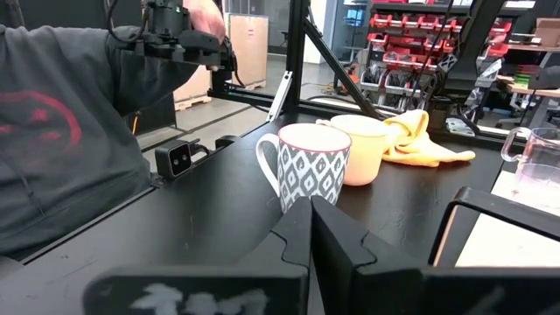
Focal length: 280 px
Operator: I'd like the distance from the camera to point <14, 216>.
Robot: Approximately 35.2 centimetres
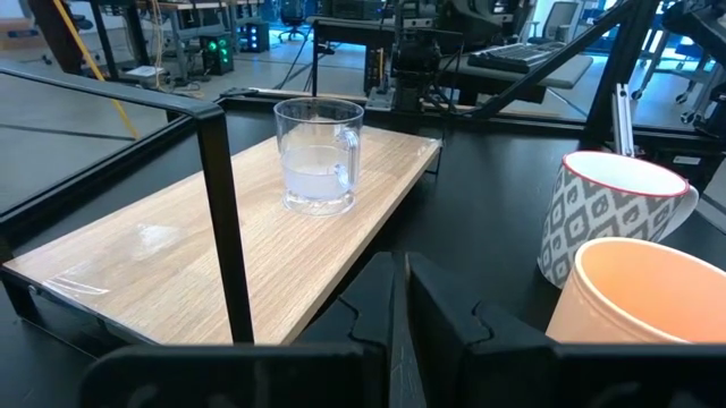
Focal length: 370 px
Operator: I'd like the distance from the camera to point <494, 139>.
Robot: Approximately 64.8 centimetres
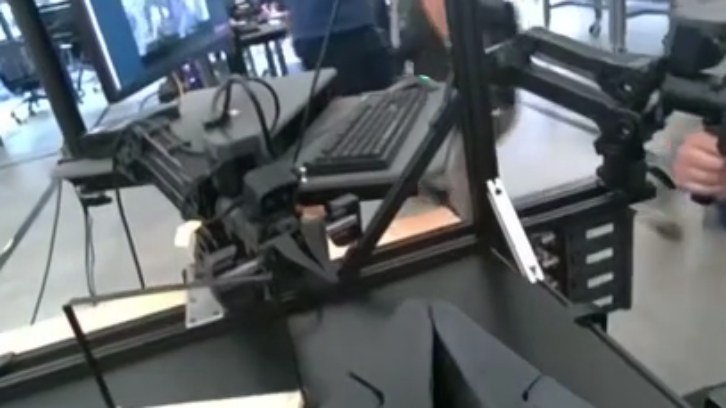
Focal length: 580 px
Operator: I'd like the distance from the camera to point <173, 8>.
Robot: Approximately 132.9 centimetres
